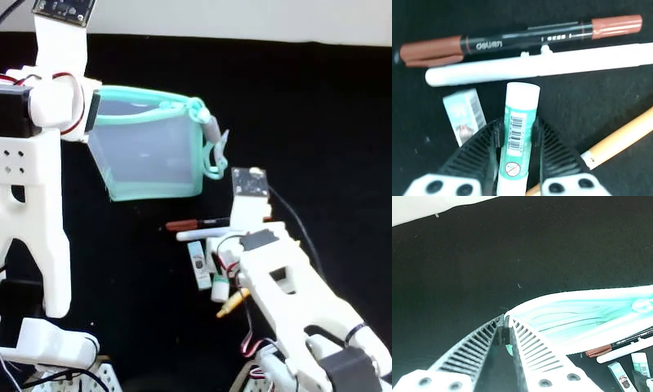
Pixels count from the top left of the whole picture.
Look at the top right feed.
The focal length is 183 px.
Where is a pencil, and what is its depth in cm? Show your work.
Pixel: (620, 138)
Edge pixels: (616, 130), (627, 147)
Span in pixels = √((627 - 616)² + (147 - 130)²) = 20 px
Physical span ≈ 1.3 cm
Distance = focal length · physical span / span in pixels = 183 · 1.3 / 20 = 11.9 cm
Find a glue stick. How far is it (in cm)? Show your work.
Pixel: (519, 110)
Edge pixels: (504, 138), (531, 141)
Span in pixels = √((531 - 504)² + (141 - 138)²) = 27 px
Physical span ≈ 1.8 cm
Distance = focal length · physical span / span in pixels = 183 · 1.8 / 27 = 12.2 cm
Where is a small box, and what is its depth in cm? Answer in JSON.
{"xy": [465, 112], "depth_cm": 12.6}
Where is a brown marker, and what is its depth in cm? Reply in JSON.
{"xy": [514, 40], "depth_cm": 11.3}
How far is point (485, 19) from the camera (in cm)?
12.0
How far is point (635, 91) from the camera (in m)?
0.122
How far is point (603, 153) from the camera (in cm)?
12.6
